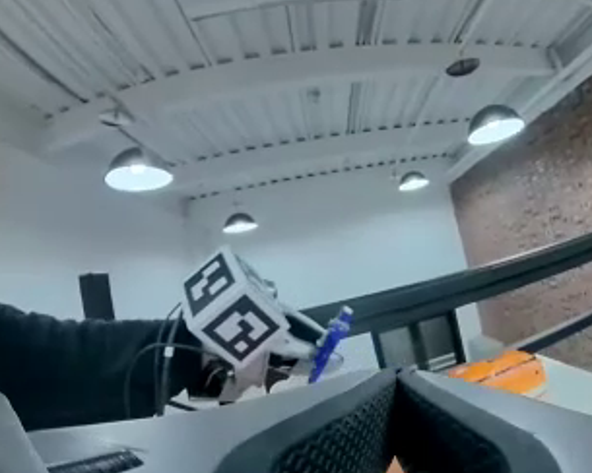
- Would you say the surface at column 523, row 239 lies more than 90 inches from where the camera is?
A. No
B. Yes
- B. Yes
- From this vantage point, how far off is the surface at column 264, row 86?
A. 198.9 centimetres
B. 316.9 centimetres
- B. 316.9 centimetres
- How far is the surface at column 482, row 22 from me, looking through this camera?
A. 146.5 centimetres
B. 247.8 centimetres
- B. 247.8 centimetres
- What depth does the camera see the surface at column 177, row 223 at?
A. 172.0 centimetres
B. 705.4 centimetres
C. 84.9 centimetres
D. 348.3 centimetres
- B. 705.4 centimetres
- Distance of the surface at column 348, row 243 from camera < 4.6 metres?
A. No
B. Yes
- A. No
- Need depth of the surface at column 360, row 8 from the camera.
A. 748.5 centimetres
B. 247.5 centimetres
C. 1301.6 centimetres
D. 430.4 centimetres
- B. 247.5 centimetres
